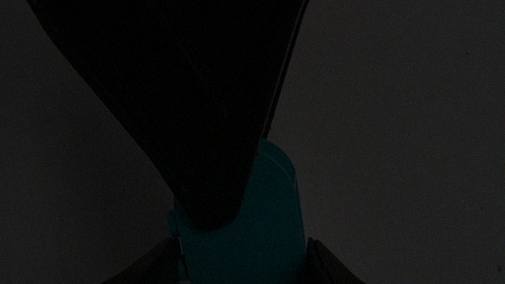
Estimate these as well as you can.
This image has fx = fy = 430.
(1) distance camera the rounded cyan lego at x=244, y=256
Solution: 5.3 inches
